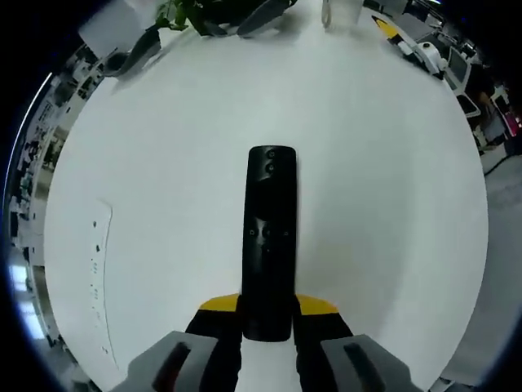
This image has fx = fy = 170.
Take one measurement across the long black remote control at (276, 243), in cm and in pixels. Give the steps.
Physical span ~ 3.5 cm
Endpoints: (243, 242), (295, 244)
Span in pixels = sqrt((295 - 243)**2 + (244 - 242)**2) = 52 px
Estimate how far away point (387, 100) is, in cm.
15.2
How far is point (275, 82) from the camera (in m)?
0.162
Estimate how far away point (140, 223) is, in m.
0.143
